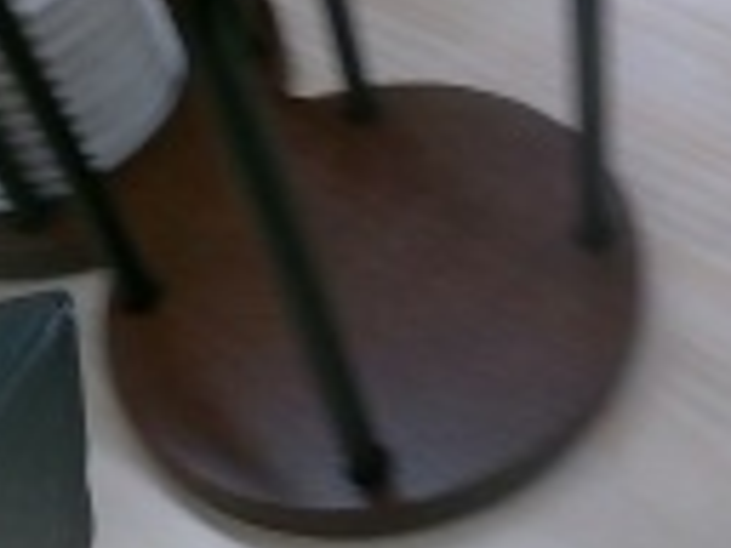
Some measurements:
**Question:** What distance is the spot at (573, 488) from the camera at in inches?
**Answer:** 8.5 inches, roughly.

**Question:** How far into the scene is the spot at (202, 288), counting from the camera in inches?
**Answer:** I'd say 9.8 inches.

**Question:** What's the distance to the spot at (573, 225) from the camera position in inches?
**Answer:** Somewhere near 9.5 inches.

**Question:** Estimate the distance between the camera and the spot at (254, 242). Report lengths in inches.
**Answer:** The depth is 10.0 inches.

